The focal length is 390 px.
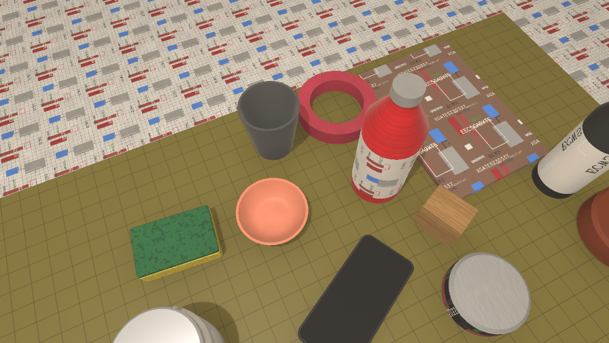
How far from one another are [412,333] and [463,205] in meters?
0.152

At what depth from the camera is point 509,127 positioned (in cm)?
54.0

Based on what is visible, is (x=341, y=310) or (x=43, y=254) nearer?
(x=341, y=310)

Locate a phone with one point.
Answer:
(358, 295)

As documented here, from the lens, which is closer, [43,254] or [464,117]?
[43,254]

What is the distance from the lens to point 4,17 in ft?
5.361

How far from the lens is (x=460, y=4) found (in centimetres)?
166.1

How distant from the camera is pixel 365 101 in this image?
1.784 feet

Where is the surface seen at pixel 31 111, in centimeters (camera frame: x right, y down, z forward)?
(-98.2, -21.4, 140.0)

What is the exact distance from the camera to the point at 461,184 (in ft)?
1.634

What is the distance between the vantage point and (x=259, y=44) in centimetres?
155.4

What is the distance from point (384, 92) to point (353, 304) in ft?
0.999

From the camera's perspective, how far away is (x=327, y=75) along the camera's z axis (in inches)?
22.28

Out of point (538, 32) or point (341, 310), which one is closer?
point (341, 310)

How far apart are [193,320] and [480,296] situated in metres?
0.289

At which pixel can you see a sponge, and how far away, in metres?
[175,243], 0.443 metres

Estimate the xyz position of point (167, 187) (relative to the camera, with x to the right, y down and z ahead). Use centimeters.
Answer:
(-17.9, 2.1, 50.8)

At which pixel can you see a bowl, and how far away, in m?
(272, 211), 0.487 m

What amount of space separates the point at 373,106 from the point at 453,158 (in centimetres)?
18.5

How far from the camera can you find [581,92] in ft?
1.904
